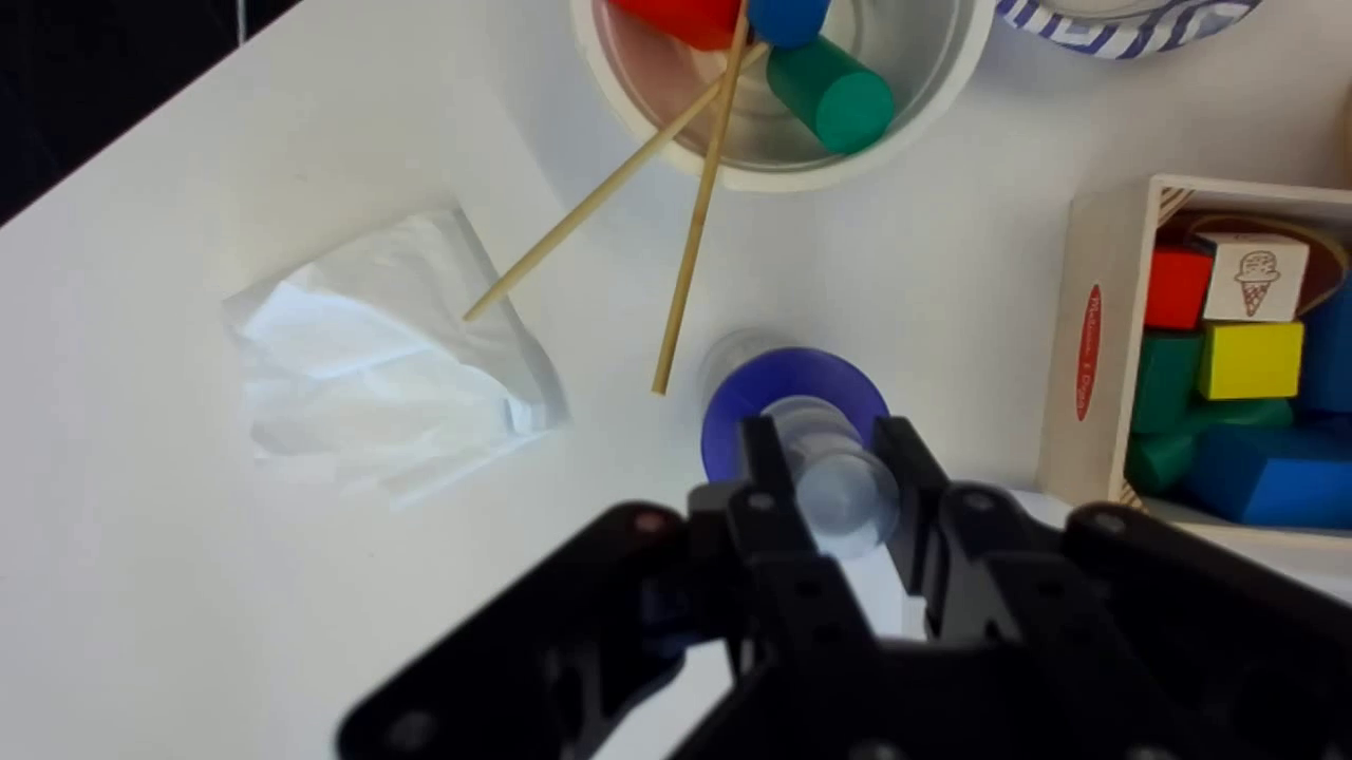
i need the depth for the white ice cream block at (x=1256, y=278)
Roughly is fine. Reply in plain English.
The white ice cream block at (x=1256, y=278) lies at roughly 31 cm from the camera.
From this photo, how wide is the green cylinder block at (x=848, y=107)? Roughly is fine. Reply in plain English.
To grasp the green cylinder block at (x=848, y=107), the gripper must open about 3 cm.
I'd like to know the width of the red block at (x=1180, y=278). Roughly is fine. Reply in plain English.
For the red block at (x=1180, y=278), the width is 2 cm.
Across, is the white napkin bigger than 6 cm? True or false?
True
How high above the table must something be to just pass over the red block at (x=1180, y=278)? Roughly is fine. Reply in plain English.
Measured up from the table, the highest point of the red block at (x=1180, y=278) is at 5 cm.
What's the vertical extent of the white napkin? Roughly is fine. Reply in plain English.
In this pose, the height of the white napkin is 3 cm.
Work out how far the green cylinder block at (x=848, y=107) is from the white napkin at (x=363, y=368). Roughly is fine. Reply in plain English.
The real-world distance between the green cylinder block at (x=848, y=107) and the white napkin at (x=363, y=368) is approximately 24 cm.
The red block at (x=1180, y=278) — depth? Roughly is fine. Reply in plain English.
The estimated depth of the red block at (x=1180, y=278) from the camera is 31 cm.
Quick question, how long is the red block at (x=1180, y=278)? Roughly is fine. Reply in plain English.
The estimated length of the red block at (x=1180, y=278) is 3 cm.
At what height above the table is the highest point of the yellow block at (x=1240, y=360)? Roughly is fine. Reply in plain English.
The top of the yellow block at (x=1240, y=360) is 6 cm above the table.
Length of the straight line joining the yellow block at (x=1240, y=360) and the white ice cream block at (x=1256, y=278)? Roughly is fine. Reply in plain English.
The segment joining the yellow block at (x=1240, y=360) and the white ice cream block at (x=1256, y=278) has a length of 3 cm.
